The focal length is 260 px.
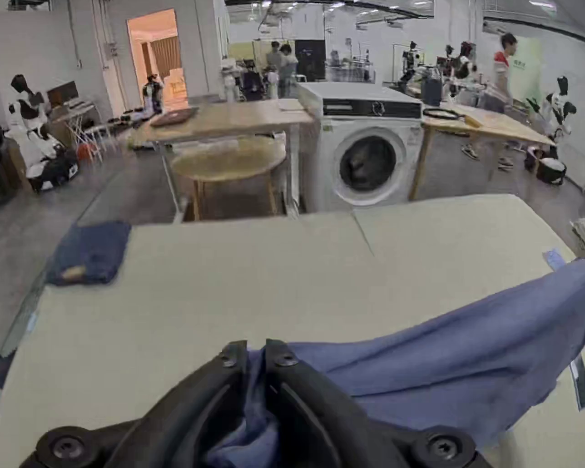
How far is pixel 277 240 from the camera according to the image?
30.00 inches

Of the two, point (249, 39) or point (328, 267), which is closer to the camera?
point (328, 267)

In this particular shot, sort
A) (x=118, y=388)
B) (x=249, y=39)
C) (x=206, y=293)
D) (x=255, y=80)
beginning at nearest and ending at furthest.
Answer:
(x=118, y=388) → (x=206, y=293) → (x=255, y=80) → (x=249, y=39)

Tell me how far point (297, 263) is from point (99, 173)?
310.1 centimetres

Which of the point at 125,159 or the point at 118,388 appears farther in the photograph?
the point at 125,159

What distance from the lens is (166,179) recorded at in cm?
230.8

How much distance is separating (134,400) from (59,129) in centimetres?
428.2

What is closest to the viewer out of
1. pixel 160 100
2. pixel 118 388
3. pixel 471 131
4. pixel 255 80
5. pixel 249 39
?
pixel 118 388

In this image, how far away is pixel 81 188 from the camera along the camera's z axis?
7.352 feet

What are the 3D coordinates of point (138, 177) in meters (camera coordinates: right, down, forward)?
(-1.615, -0.610, 2.366)

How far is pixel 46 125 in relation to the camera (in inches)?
78.61

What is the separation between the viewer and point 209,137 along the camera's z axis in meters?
1.16

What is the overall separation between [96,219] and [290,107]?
5.907ft

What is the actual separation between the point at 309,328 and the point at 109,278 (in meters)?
0.54

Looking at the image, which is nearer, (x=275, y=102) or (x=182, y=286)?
(x=182, y=286)

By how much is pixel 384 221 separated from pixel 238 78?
84.60 inches

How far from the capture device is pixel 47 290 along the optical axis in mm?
514

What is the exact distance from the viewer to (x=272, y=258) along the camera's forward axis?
70.4 cm

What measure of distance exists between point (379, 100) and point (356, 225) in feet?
2.45

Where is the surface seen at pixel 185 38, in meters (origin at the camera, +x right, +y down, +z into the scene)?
(-2.113, -4.227, 4.169)

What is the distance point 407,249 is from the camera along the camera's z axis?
74.1 cm

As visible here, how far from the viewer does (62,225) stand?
5.586ft

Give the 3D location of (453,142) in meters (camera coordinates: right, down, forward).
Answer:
(2.585, -1.392, 3.450)
